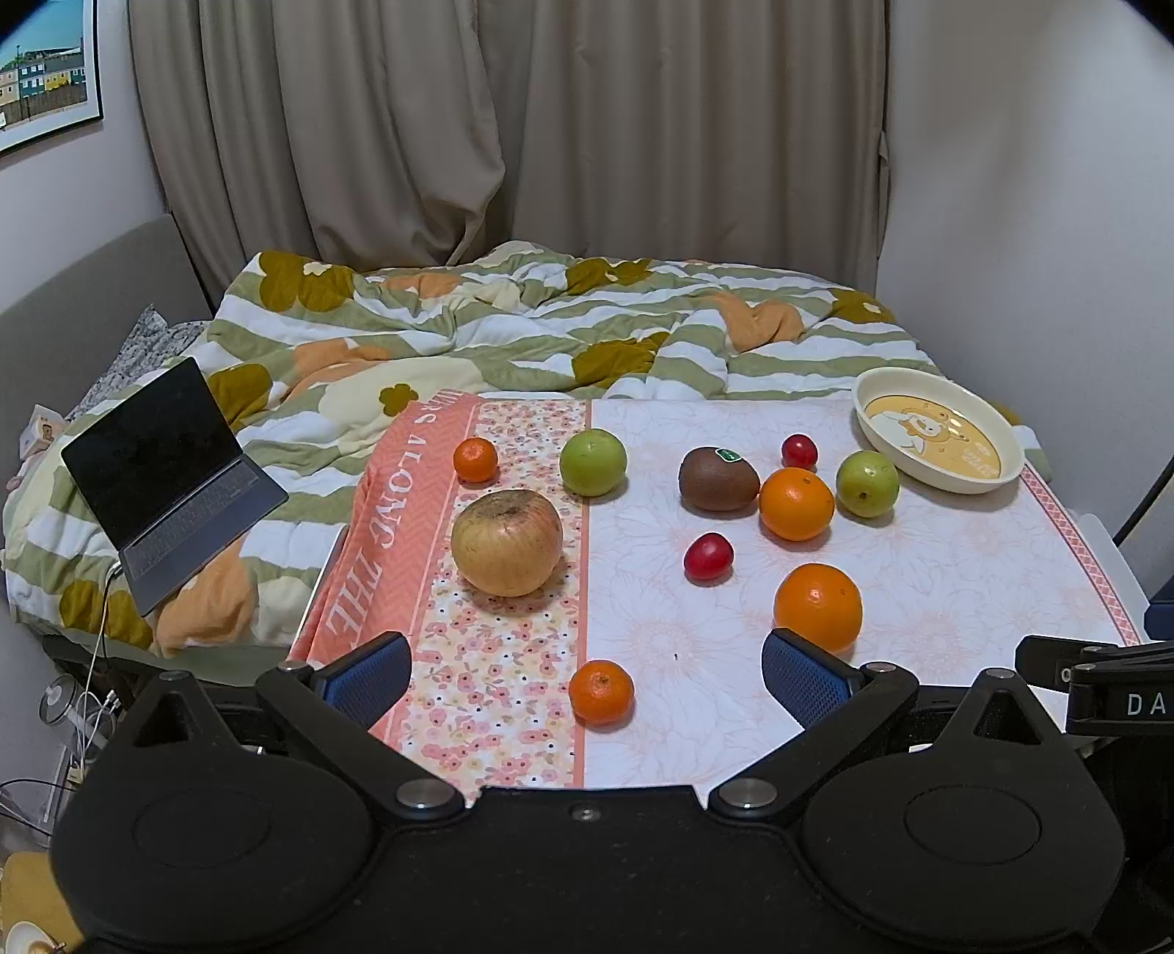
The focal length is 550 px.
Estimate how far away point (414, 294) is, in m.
1.10
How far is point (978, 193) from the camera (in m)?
0.83
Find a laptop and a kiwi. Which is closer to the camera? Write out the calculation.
Laptop: pixel (161, 472), depth ≈ 70.0 cm
Kiwi: pixel (715, 478), depth ≈ 39.7 cm
Comparison: 39.7 < 70.0
Closer to the camera: kiwi
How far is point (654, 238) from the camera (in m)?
1.46
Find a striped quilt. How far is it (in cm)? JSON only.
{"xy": [312, 356], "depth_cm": 92.8}
